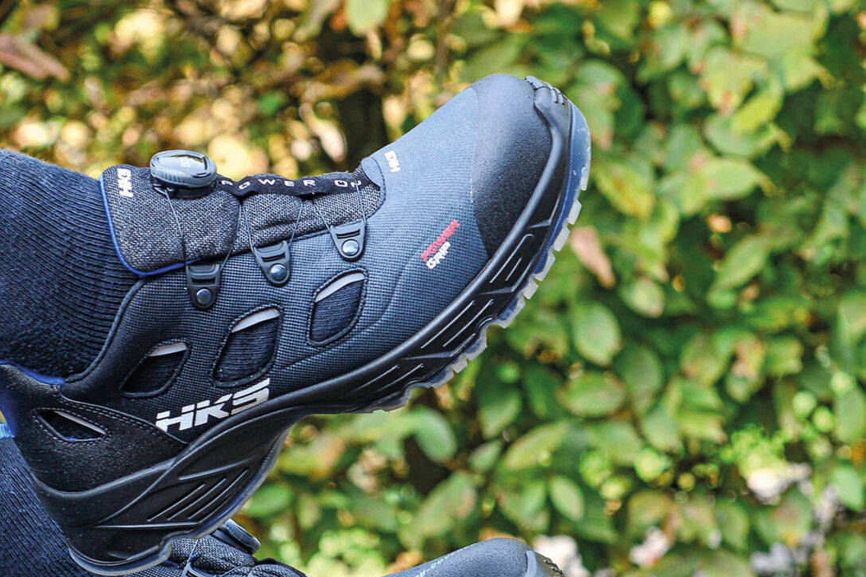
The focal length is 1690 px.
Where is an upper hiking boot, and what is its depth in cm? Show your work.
Position in the image: (289, 311)
Opposite edges: (37, 477), (579, 118)
Size in the image = √((579 - 37)² + (477 - 118)²) = 650 px
Real size ≈ 28.0 cm
Distance from the camera = focal length × real size / size in the image = 1690 × 28.0 / 650 = 72.8 cm
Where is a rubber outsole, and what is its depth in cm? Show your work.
Position in the image: (266, 429)
Opposite edges: (86, 566), (588, 176)
Size in the image = √((588 - 86)² + (566 - 176)²) = 636 px
Real size ≈ 27.4 cm
Distance from the camera = focal length × real size / size in the image = 1690 × 27.4 / 636 = 72.8 cm
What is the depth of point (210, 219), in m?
0.72
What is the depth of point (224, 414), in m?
0.72
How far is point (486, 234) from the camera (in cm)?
72.4
